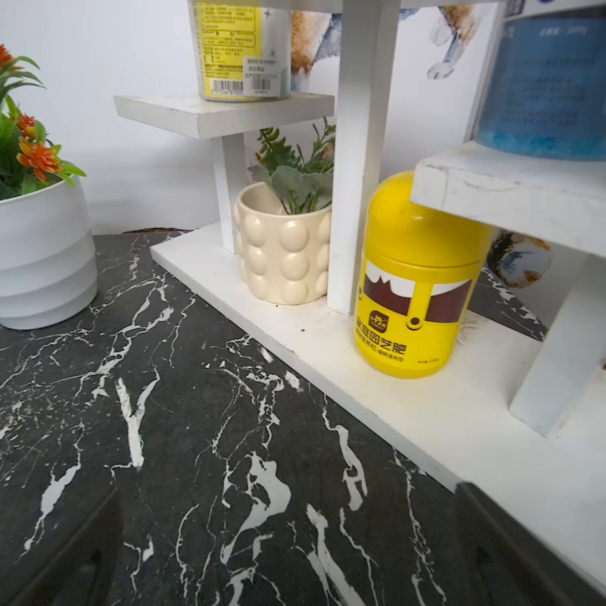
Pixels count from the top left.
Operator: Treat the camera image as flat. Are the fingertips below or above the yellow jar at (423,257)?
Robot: The fingertips appear below the yellow jar at (423,257) in the camera image.
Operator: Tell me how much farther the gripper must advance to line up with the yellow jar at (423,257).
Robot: 122 mm in the pointing direction.
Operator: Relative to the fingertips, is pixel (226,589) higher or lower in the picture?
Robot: In the picture, pixel (226,589) appears lower than the fingertips.
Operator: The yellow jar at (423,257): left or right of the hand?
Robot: Going by the photo, right.
